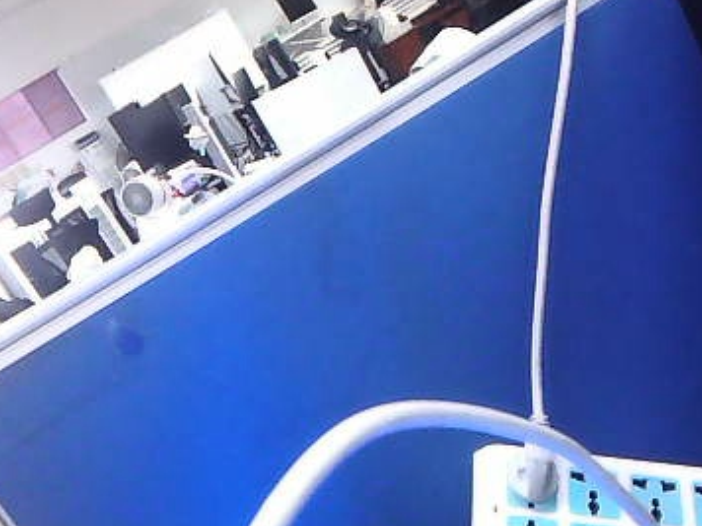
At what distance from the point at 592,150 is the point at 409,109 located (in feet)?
0.445

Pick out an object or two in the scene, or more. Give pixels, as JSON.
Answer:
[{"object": "Type-C charging cable", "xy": [324, 458]}]

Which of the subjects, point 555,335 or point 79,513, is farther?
point 555,335

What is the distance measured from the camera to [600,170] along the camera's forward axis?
641 millimetres

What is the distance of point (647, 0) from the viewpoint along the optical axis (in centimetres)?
63.0

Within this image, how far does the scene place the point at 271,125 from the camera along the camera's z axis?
2.725 metres

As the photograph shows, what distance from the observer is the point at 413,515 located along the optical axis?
64.6cm

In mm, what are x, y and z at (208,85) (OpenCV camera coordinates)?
(-608, -753, 3807)

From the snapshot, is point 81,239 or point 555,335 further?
point 81,239

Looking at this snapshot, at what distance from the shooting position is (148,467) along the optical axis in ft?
1.959

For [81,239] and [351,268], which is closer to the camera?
[351,268]

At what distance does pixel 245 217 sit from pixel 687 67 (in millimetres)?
327

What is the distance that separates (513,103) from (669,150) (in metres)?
0.123

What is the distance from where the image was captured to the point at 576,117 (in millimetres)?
632

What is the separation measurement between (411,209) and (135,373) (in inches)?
8.49

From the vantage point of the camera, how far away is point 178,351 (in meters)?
0.590

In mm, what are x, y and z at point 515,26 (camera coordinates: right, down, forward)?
(111, -159, 616)

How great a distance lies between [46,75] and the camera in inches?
256.05
